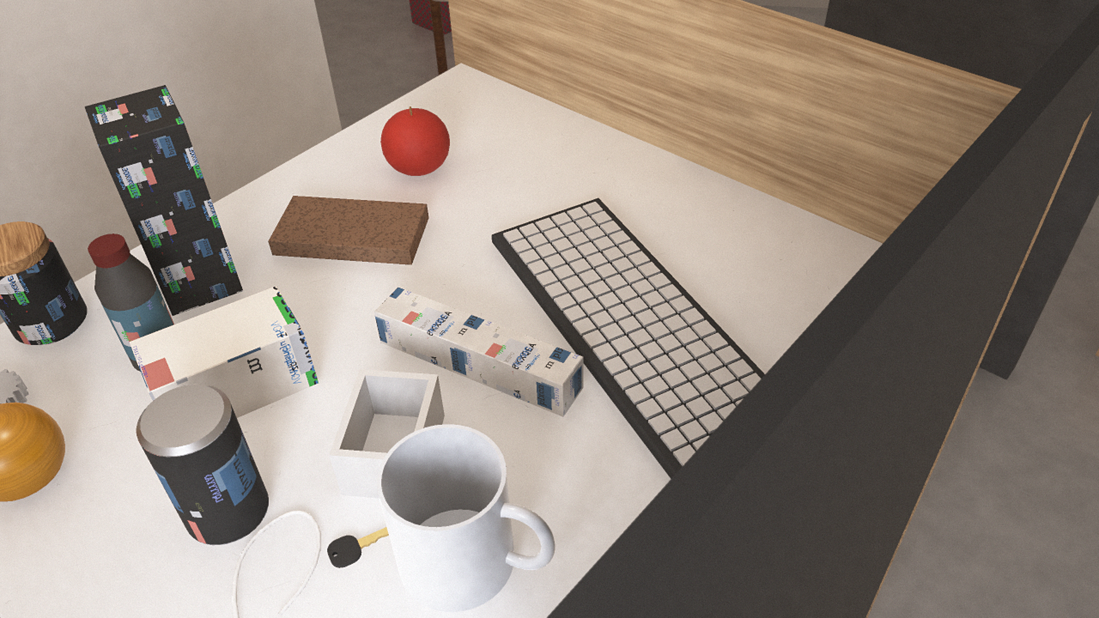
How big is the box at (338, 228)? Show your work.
True size: about 15.7 cm
Edges: (277, 224), (421, 234)
Size in pixels = sqrt((421 - 277)^2 + (234 - 224)^2) = 144 px
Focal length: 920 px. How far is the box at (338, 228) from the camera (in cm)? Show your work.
Depth = focal length * true size / size in pixels = 920 * 15.7 / 144 = 100.3 cm
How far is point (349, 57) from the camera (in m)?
3.085
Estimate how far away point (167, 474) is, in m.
0.649
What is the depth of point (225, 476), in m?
0.667
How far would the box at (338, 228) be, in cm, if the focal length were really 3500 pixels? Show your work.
Depth = focal length * true size / size in pixels = 3500 * 15.7 / 144 = 381.6 cm
